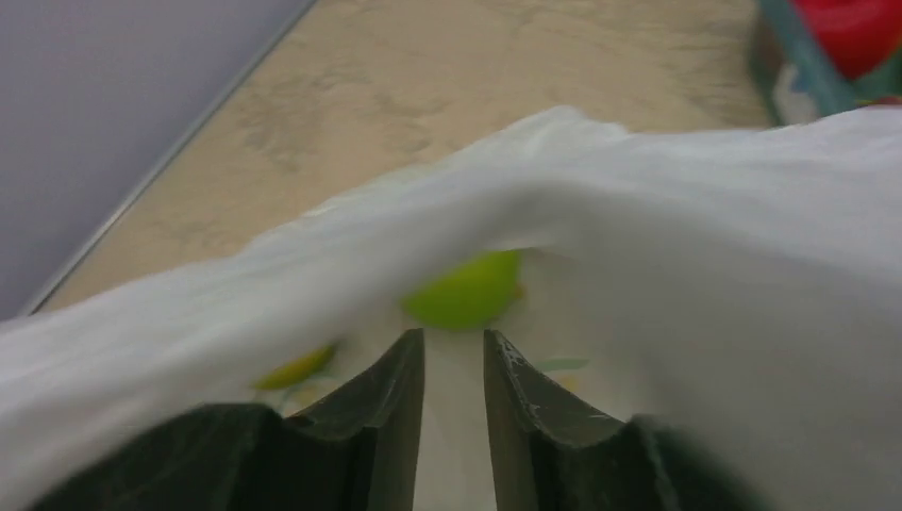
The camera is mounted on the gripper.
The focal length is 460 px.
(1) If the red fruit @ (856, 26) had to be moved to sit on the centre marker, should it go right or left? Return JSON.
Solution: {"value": "left"}
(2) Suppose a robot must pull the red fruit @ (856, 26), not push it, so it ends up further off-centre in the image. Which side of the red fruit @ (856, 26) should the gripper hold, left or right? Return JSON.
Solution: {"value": "right"}
